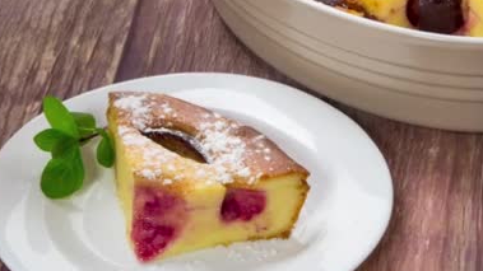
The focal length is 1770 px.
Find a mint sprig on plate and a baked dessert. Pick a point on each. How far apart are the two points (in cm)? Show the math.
Mint sprig on plate: at (69, 148), depth: about 86.4 cm
Baked dessert: at (196, 177), depth: about 83.0 cm
Difference across the image: about 6.5 cm
Depth difference = 86.4 - 83.0 = 3.4 cm
Straight-line distance = sqrt(difference across the image^2 + depth difference^2) = sqrt(6.5^2 + 3.4^2) = 7.3 cm
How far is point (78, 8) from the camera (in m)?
1.02
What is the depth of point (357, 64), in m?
0.91
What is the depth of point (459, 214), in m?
0.88
